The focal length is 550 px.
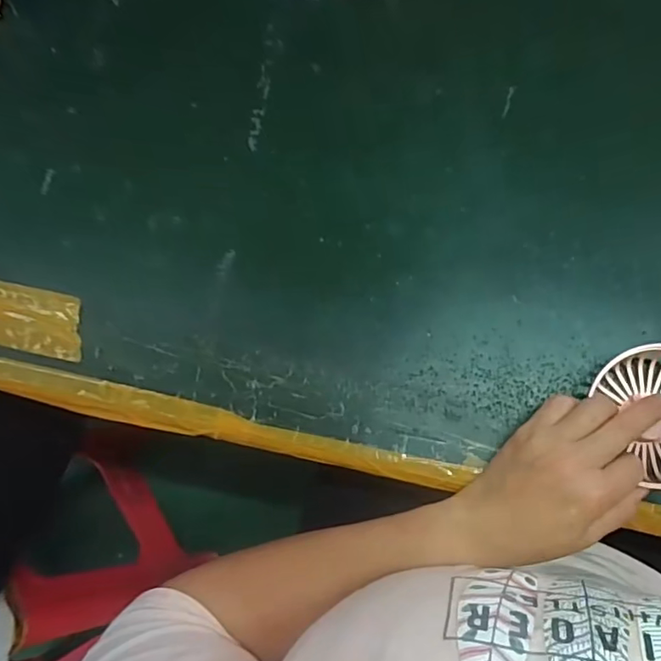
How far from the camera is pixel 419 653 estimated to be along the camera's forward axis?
0.758 ft

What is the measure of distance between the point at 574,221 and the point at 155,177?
11.74 inches

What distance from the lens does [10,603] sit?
2.129 feet

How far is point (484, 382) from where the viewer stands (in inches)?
14.40

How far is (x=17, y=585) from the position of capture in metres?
0.659

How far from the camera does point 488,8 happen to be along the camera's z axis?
1.379 ft

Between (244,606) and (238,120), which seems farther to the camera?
(238,120)

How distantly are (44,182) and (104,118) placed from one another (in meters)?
0.063

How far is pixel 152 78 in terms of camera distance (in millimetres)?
461

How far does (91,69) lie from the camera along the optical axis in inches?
18.55

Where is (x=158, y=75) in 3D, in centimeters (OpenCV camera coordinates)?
(-11.5, -17.6, 46.1)

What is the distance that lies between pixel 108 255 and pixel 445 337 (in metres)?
0.246

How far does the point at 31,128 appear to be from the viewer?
0.472 meters

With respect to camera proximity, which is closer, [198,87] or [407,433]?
[407,433]

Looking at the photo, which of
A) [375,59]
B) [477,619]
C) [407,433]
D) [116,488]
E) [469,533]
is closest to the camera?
[477,619]

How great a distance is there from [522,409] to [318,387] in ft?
0.466

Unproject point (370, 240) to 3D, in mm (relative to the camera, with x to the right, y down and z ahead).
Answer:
(33, -60, 404)

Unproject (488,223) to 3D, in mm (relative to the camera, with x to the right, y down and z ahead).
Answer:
(114, -72, 390)

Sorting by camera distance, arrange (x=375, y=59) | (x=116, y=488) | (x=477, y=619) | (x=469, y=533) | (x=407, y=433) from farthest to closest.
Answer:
1. (x=116, y=488)
2. (x=375, y=59)
3. (x=407, y=433)
4. (x=469, y=533)
5. (x=477, y=619)

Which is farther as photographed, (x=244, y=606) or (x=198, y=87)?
(x=198, y=87)

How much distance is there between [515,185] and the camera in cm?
39.2

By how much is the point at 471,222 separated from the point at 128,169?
24.7cm

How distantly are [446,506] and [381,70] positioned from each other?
0.309m
